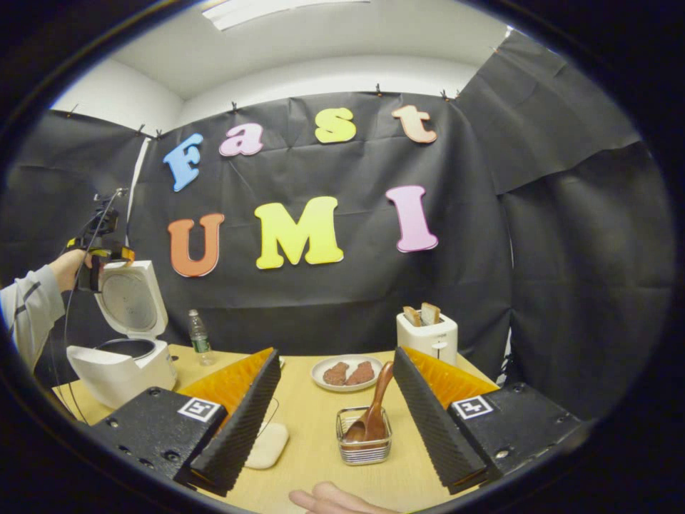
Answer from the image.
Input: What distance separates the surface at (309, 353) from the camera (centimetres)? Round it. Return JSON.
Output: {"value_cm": 89}
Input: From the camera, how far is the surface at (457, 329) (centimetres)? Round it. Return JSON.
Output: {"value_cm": 48}
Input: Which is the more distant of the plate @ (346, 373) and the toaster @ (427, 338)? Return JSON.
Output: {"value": "plate"}
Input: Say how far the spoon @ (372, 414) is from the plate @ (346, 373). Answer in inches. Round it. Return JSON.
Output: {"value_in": 13}
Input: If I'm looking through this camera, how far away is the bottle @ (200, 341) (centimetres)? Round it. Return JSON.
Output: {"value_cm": 62}
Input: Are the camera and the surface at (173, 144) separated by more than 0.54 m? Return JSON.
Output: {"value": true}
